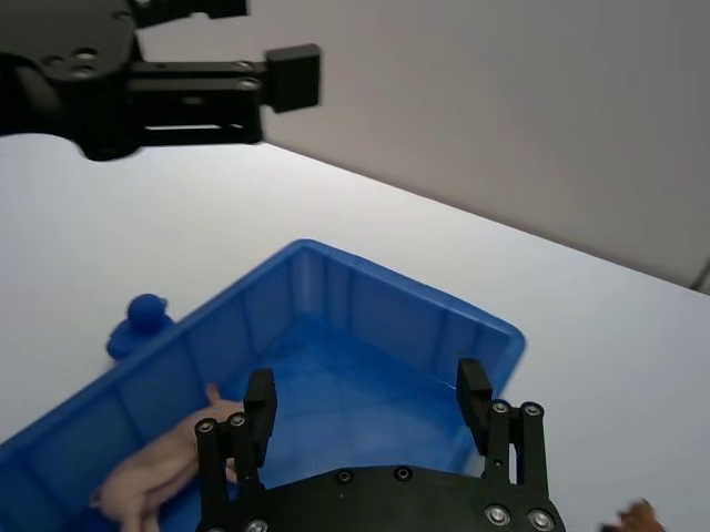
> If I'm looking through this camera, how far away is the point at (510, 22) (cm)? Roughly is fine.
It's roughly 41 centimetres from the lens.
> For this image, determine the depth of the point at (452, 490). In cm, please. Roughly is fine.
11 centimetres or so.
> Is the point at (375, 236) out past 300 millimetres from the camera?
Yes
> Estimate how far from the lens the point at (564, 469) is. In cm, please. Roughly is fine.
About 27 centimetres from the camera.
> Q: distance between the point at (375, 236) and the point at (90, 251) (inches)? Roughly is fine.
approx 12 inches
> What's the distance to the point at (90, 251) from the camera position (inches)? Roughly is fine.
18 inches or so.
